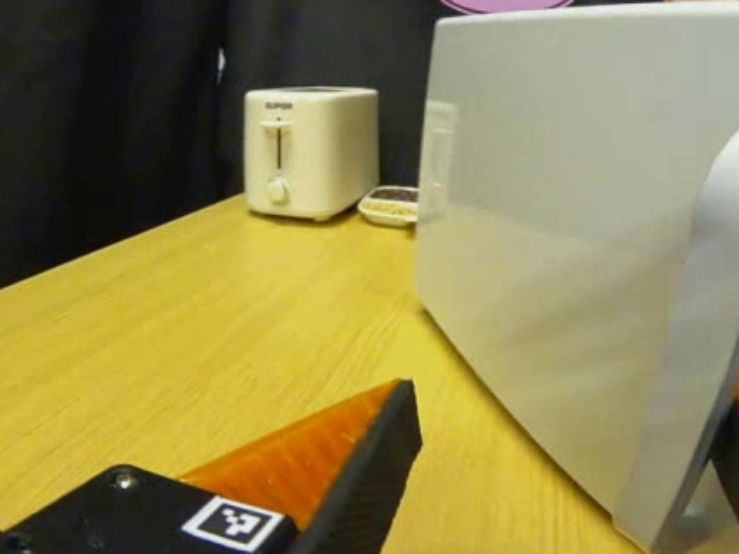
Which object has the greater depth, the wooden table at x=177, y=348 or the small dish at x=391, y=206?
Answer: the small dish
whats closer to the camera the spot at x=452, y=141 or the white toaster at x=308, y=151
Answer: the spot at x=452, y=141
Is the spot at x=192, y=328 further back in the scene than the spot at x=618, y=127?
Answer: yes
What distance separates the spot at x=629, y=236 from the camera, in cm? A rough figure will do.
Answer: approx. 16 cm
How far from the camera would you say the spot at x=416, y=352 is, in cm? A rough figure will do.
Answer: approx. 37 cm
